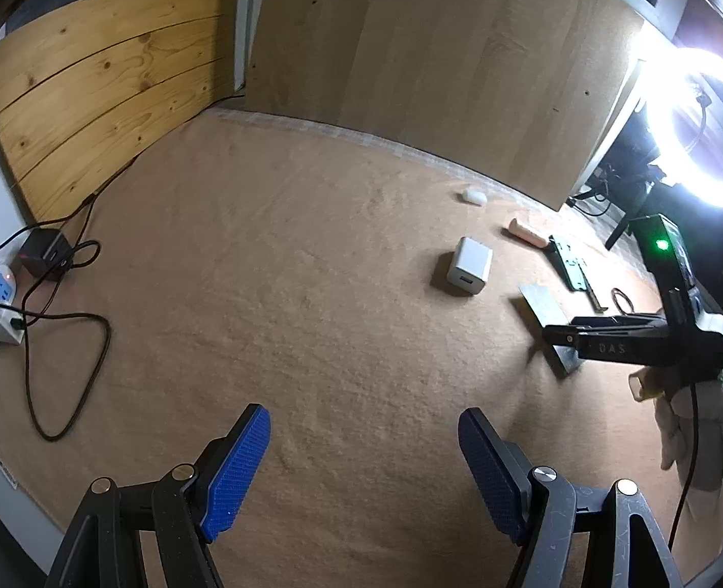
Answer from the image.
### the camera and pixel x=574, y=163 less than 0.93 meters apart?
yes

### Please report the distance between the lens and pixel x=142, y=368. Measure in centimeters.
Around 18.5 centimeters.

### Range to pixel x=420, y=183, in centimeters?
I'd estimate 37.2 centimeters.

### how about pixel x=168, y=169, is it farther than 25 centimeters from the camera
yes

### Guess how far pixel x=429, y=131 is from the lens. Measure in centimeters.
The depth is 41.5 centimeters.

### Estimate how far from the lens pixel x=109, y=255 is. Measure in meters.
Around 0.235 meters.

